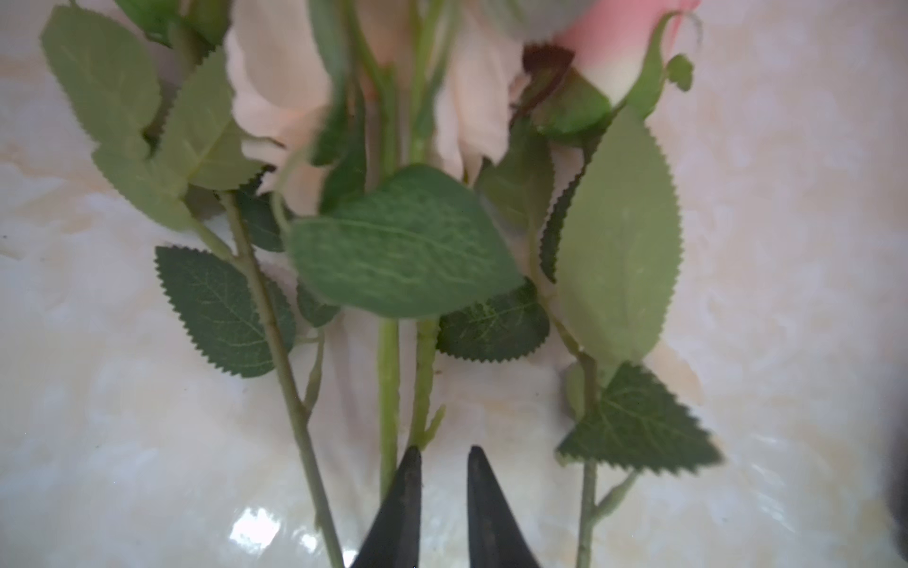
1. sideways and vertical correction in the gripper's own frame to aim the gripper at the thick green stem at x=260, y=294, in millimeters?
left by 55 millimeters, up by 41 millimeters
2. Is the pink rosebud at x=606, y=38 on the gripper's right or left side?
right
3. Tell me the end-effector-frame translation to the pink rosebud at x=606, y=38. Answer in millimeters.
right by 47 millimeters, up by 105 millimeters, forward by 45 millimeters
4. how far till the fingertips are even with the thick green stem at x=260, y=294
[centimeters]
2.6 centimeters
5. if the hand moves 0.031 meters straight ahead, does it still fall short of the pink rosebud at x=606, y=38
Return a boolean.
true
